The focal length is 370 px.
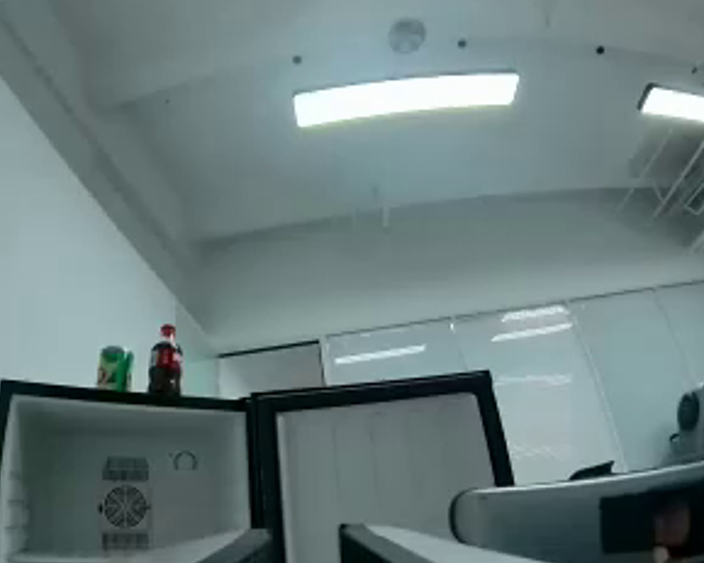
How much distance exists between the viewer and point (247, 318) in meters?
2.872

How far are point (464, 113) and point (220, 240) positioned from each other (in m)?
2.255

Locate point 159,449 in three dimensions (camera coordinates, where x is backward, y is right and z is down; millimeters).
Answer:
(-617, -381, 332)

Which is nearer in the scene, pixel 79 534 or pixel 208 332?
pixel 79 534

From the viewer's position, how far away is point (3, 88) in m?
0.978

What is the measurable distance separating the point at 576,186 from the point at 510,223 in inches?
31.35

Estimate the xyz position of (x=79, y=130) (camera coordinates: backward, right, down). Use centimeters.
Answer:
(-166.9, -147.0, -89.8)

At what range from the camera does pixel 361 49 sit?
6.725 feet

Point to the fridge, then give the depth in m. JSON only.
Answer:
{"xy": [123, 493], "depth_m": 0.529}

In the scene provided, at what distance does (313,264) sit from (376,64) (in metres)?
1.593

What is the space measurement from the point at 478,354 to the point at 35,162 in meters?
2.977

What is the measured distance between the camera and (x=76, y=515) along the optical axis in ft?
1.509

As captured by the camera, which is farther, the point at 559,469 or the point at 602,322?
the point at 602,322

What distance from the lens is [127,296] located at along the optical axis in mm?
1688

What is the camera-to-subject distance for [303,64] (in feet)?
6.801

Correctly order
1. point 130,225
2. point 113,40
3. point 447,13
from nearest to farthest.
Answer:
point 113,40 → point 447,13 → point 130,225

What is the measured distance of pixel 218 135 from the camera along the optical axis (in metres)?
2.345

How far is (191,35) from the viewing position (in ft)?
5.571
